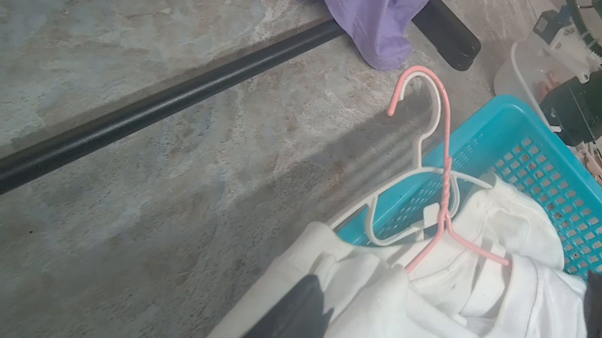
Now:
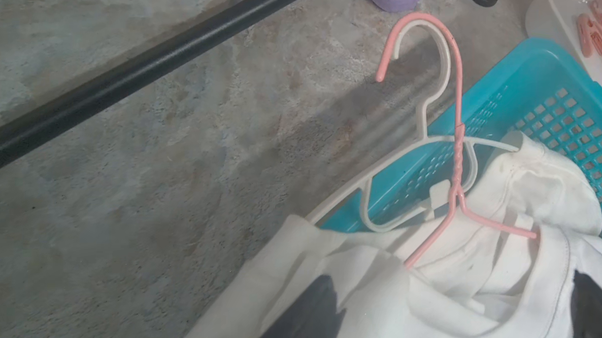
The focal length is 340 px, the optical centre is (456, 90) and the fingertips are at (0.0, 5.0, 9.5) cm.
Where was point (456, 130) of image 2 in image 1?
[445, 162]
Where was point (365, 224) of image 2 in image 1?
[369, 237]
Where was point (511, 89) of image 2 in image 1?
[485, 137]
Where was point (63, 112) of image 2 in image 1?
[76, 142]
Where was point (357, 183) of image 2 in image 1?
[365, 200]
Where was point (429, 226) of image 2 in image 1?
[420, 245]
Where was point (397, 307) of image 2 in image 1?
[398, 307]
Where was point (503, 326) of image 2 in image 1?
out of view
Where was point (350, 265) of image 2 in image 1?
[358, 269]
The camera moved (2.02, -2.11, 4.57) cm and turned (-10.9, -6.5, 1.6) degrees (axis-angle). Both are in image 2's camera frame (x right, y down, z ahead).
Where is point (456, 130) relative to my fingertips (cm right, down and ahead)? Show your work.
In image 1: (445, 162)
Lens distortion: small, but non-square pixels can throw off triangulation
Estimated depth ≈ 19.4 cm
Right of the camera ≈ 0.0 cm
Down from the camera ≈ 2.1 cm
Offset = (right, down, depth) - fingertips = (0.0, 2.1, 19.4) - (0.0, 5.0, 9.5) = (0.0, -2.9, 9.9) cm
Between the fingers? no
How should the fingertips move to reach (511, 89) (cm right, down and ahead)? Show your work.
In image 1: (485, 137)
Lens distortion: small, but non-square pixels can throw off triangulation
Estimated depth ≈ 28.7 cm
Right of the camera = (x - centre x) × depth / focal length = (511 - 456) × 28.7 / 340 = 4.6 cm
Down from the camera = (y - centre y) × depth / focal length = (89 - 90) × 28.7 / 340 = -0.1 cm
Offset = (right, down, depth) - fingertips = (4.6, -0.1, 28.7) - (0.0, 5.0, 9.5) = (4.6, -5.1, 19.2) cm
Between the fingers? no
